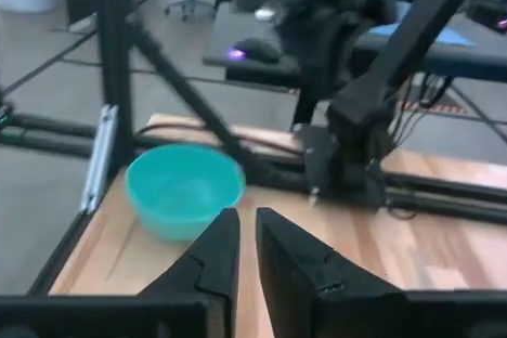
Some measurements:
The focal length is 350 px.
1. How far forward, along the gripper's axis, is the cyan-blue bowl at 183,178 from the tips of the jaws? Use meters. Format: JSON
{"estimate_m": 0.369}
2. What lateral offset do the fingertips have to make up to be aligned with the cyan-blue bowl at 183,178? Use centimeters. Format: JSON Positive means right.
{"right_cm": -5.3}
